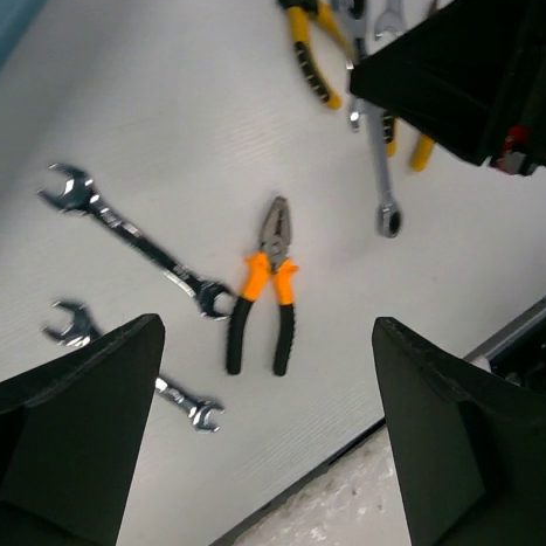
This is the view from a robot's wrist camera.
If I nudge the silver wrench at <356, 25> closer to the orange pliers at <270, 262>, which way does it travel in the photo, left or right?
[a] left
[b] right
[a] left
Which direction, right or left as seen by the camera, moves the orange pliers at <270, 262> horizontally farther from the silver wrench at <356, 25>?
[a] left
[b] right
[a] left
